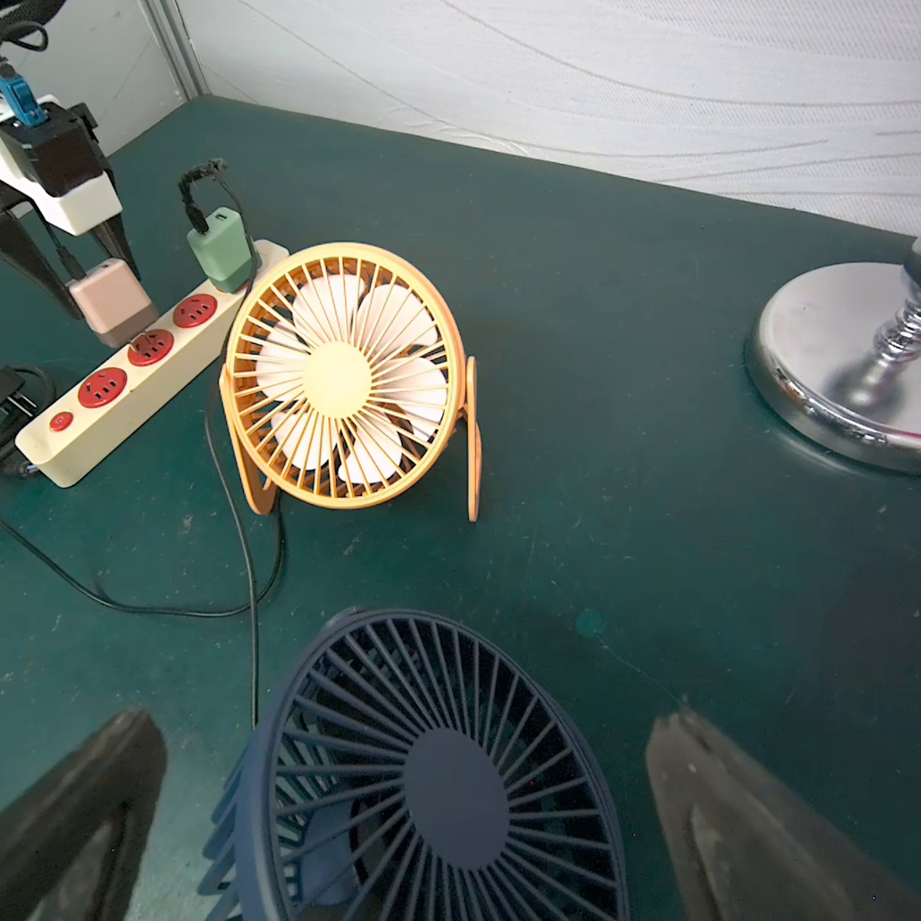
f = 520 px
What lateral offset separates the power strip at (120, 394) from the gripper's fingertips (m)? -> 0.206 left
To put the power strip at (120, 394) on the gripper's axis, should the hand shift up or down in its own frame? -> down
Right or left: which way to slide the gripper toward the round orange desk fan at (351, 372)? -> left
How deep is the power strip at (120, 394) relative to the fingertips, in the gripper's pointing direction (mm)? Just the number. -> 301
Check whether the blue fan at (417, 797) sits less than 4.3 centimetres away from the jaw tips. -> no
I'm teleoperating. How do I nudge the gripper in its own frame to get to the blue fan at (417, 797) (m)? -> 0.007 right, 0.072 down, 0.035 forward
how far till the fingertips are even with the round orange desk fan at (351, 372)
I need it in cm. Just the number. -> 21.1
